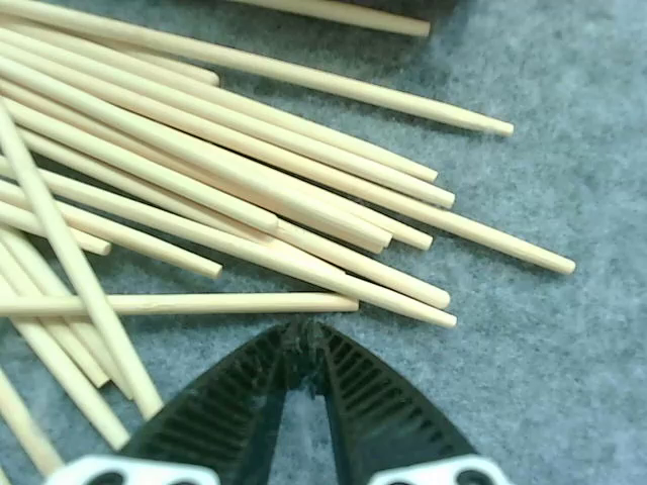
1. Point x=622, y=353 — depth? Use millimetres. A rough figure will do.
It's roughly 138 mm from the lens.
2. Point x=464, y=85 — depth? Use millimetres. A rough figure will do.
149 mm or so.
3. Is point x=465, y=454 at less than 130 mm from the camera? Return a boolean.
True
4. Based on this photo, what's the distance between point x=79, y=304 and point x=622, y=353? Use millimetres. A rough figure will do.
Approximately 157 mm.
5. what is distance of point x=79, y=304 to the camera
Use millimetres. A rough figure will do.
Around 123 mm.
